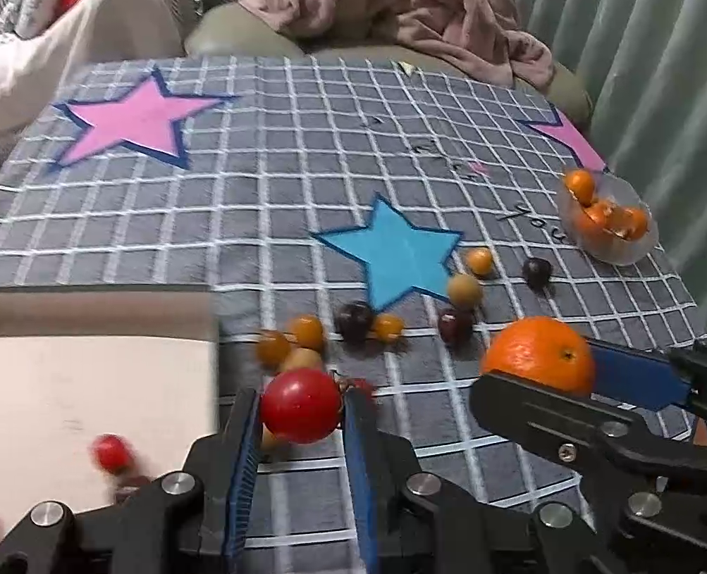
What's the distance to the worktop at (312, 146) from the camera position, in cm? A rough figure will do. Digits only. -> 42
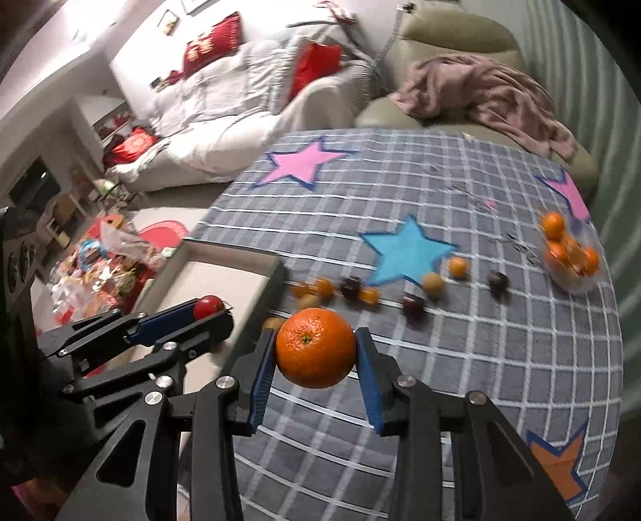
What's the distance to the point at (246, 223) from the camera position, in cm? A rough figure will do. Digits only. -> 41
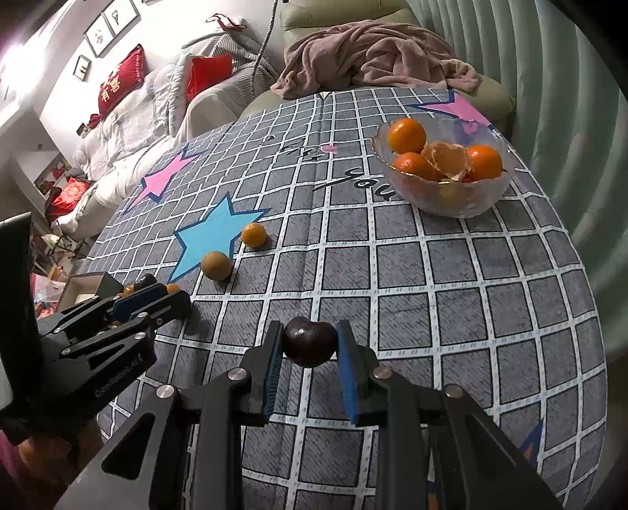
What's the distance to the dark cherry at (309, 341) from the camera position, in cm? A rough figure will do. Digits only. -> 11
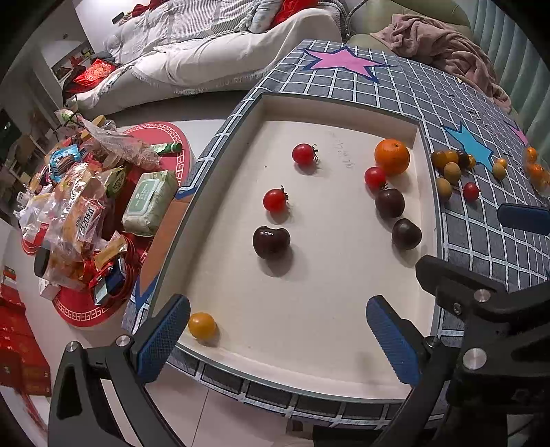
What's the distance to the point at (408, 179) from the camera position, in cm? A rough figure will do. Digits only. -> 20
